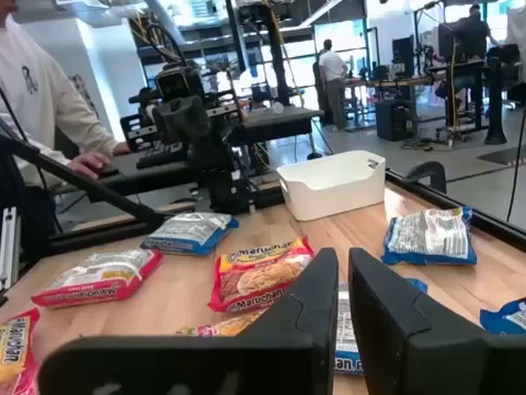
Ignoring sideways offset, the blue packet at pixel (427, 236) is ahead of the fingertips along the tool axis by 31.9 cm.
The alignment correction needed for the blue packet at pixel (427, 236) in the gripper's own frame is 14.0 cm to the right and 15.0 cm down.
